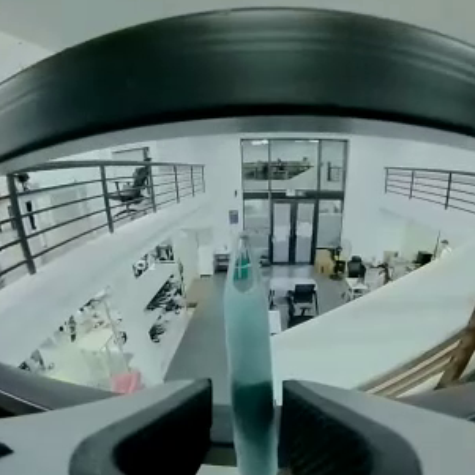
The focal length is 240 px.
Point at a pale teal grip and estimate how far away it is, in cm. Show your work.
Location: (246, 313)
Endpoints: (229, 360), (270, 357)
Size in pixels = sqrt((270 - 229)^2 + (360 - 357)^2) = 41 px
Physical size: about 1.8 cm
Distance = focal length * physical size / size in pixels = 240 * 1.8 / 41 = 10.5 cm
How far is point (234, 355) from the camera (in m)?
0.10
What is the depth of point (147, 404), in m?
0.07
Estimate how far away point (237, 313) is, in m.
0.10
